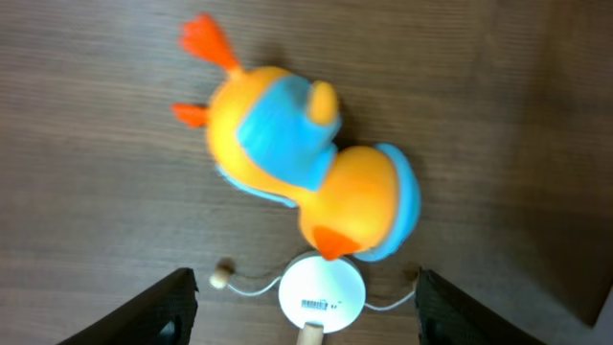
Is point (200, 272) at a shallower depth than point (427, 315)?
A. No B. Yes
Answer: A
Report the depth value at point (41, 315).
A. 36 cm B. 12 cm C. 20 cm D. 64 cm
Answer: C
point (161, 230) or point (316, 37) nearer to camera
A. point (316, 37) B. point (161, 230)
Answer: A
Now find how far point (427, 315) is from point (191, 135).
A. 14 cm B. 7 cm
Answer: A
